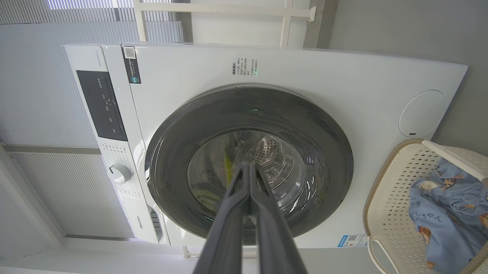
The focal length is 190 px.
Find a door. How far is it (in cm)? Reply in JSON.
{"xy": [328, 160], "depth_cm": 38.6}
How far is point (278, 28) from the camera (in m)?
1.106
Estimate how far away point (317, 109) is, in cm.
33.2
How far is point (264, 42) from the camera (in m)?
1.143
